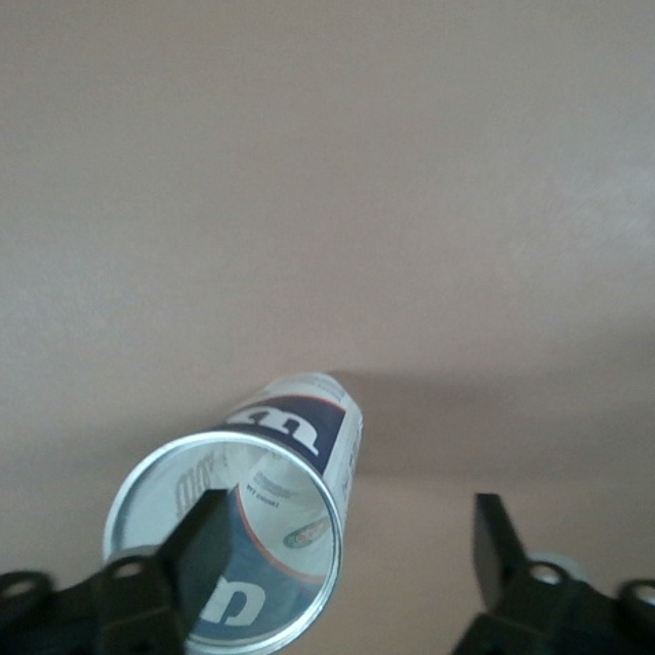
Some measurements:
[request] Sideways and up-down adjustment to point the claw at the can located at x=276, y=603 in inches? Answer in JSON. Positive means left and down.
[reply] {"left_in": 1.0, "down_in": 1.2}
[request] If the hand keeps moving straight where it points, how far until the fingertips are level with the can in inches? Answer in JSON.
[reply] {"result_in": 0.4}
